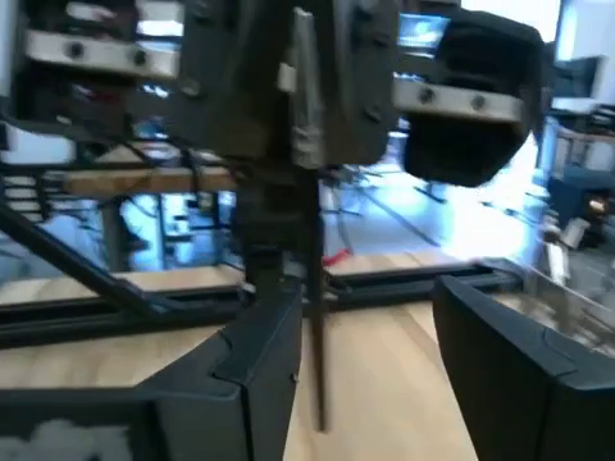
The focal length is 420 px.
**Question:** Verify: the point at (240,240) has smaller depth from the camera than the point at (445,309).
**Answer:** No.

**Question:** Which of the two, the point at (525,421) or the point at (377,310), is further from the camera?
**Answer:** point at (377,310)

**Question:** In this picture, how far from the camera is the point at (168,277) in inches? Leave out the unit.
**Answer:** 24.7

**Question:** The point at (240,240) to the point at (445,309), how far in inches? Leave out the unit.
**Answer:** 15.7

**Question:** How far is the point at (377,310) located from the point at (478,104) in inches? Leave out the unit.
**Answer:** 16.2

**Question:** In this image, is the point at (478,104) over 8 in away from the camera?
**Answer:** No.

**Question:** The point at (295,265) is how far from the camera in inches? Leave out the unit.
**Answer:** 20.2

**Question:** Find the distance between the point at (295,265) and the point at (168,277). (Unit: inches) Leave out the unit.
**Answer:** 8.7

